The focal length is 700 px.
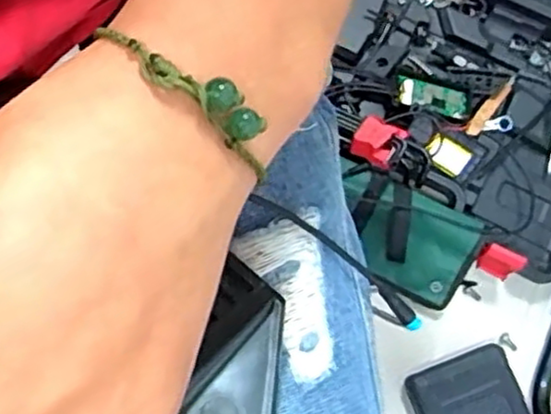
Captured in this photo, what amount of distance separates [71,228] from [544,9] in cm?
88.7

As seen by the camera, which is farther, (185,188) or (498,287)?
(498,287)

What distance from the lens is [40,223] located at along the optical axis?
0.141m

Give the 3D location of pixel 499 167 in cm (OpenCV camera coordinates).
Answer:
(27.6, -4.9, 87.7)

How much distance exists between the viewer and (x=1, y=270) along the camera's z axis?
136 mm

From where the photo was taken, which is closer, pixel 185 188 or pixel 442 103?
pixel 185 188

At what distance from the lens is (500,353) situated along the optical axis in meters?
0.805

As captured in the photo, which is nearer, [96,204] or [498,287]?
[96,204]

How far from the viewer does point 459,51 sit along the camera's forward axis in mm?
901

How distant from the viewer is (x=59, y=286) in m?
0.142

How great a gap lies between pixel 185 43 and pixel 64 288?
2.49 inches

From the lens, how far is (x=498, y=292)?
2.780 feet

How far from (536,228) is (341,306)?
1.901 ft

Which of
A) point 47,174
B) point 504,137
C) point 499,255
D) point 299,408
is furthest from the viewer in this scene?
point 504,137

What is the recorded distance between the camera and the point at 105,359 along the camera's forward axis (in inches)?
5.95

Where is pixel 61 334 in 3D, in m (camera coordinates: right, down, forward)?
(-0.044, 0.026, 0.142)

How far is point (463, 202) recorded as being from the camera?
0.845 m

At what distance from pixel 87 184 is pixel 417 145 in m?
0.695

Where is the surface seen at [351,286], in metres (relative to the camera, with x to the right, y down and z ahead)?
(0.039, 0.041, 0.371)

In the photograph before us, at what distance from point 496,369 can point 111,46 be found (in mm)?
729

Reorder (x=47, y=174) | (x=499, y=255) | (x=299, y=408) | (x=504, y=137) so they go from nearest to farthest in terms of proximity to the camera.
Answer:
(x=47, y=174), (x=299, y=408), (x=499, y=255), (x=504, y=137)

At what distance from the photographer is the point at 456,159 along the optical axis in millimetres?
838
